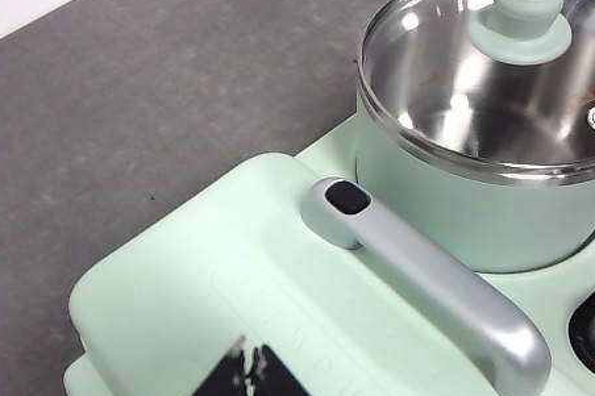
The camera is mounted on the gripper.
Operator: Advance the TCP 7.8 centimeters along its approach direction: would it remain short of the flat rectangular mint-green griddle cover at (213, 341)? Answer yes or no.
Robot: Yes
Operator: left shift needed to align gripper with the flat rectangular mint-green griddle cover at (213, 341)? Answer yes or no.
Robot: Yes
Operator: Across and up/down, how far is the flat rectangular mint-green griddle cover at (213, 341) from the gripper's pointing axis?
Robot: Left 1.9 centimeters and down 9.2 centimeters
